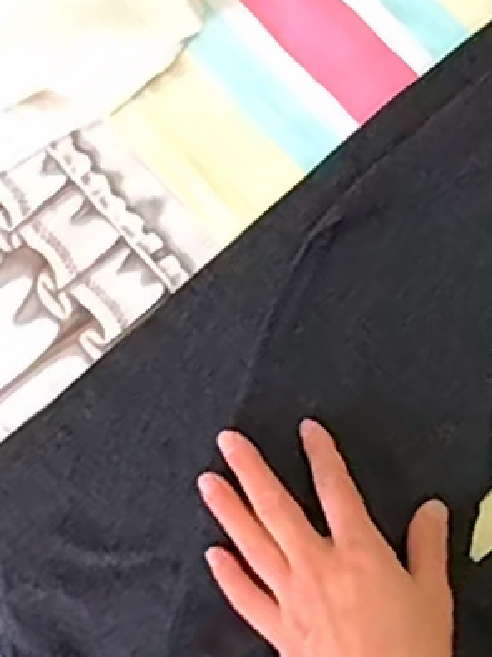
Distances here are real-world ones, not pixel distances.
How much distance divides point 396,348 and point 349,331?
2.8 cm

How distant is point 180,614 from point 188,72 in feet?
1.052

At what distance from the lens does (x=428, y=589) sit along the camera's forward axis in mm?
445

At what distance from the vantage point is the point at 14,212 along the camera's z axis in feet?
1.845

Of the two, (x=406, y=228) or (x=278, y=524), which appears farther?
(x=406, y=228)

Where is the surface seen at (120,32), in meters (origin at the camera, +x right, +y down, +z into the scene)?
(-0.074, -0.176, 0.552)

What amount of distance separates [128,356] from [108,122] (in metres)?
0.149

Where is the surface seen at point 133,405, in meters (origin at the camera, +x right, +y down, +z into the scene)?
(-0.061, 0.042, 0.529)

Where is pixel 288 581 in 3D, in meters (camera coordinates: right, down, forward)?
(0.022, 0.126, 0.471)

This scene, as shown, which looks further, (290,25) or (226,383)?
(290,25)

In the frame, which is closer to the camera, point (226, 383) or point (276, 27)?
point (226, 383)

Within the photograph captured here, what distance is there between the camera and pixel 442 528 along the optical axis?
0.475 m

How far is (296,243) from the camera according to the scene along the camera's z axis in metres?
0.539

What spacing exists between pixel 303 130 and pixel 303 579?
0.267 metres

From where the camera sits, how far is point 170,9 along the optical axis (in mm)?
545

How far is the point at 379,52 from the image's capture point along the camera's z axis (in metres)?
0.576

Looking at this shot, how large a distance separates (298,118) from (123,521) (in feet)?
0.848

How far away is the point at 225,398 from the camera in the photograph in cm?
52.5

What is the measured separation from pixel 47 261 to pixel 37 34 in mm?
133

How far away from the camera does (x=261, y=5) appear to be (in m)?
0.590

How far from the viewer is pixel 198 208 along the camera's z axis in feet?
1.819
